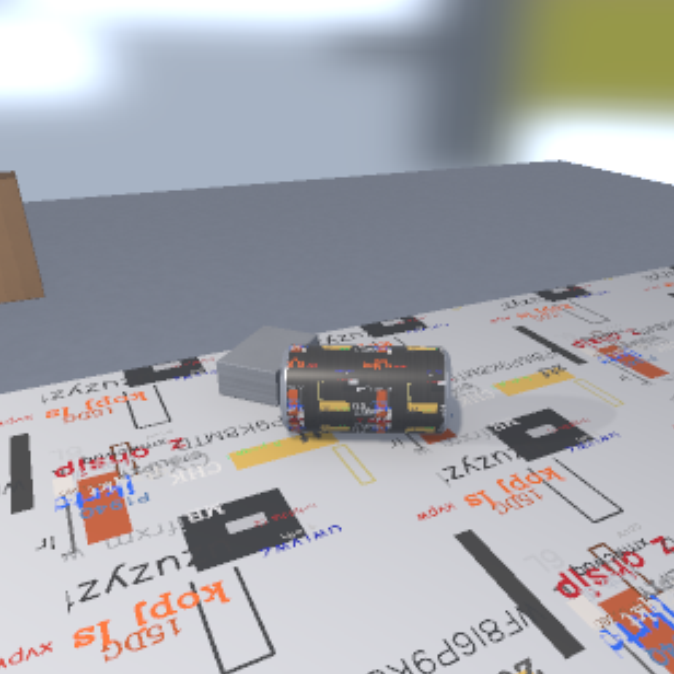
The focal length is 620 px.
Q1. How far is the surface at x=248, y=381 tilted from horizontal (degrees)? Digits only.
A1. 90

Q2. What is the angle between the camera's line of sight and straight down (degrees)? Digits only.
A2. 66

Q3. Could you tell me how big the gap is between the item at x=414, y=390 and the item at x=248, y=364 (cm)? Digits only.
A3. 1.0

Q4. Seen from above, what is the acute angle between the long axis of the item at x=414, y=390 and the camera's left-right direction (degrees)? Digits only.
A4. 3

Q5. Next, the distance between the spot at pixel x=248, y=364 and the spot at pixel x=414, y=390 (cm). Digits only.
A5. 14.8

